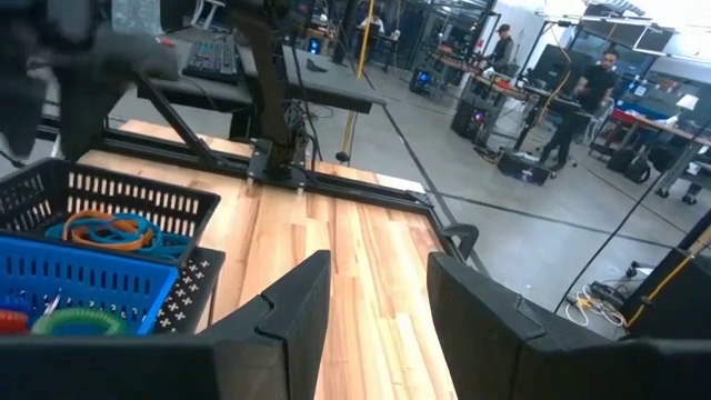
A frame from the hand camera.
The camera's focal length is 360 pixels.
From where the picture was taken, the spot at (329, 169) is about 36.3 inches away.
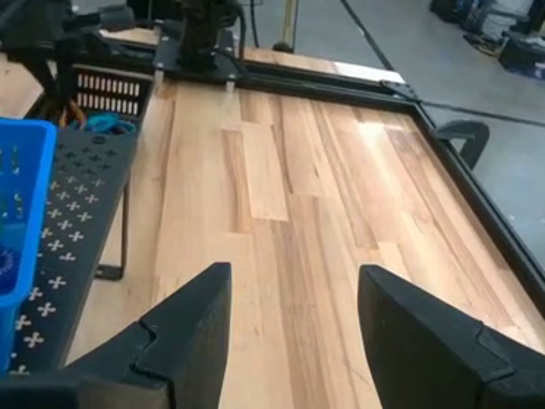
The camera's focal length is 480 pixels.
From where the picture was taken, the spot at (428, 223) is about 22.5 inches away.
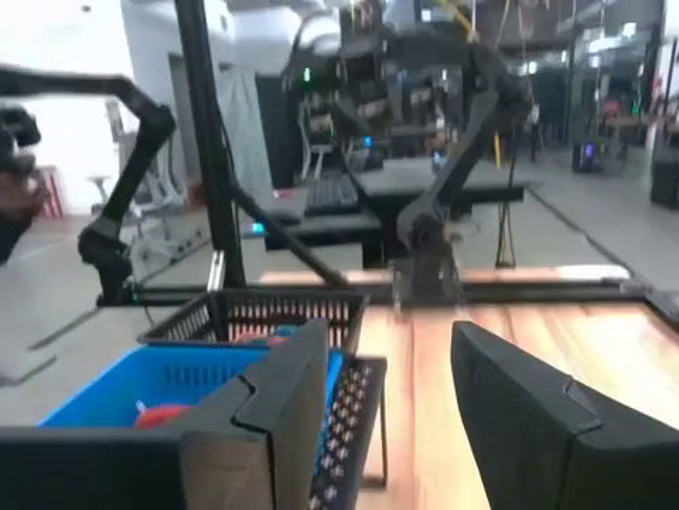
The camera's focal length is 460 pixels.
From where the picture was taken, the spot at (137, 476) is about 1.4 inches away.
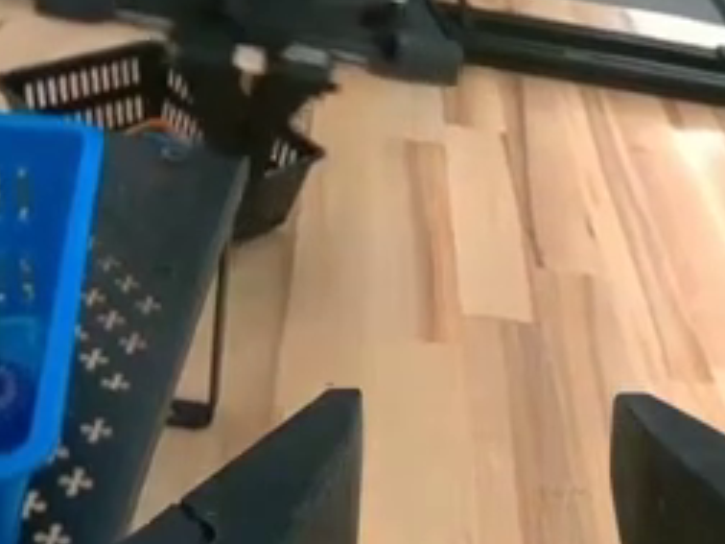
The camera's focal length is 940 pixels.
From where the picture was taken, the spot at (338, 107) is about 26.2 inches away.
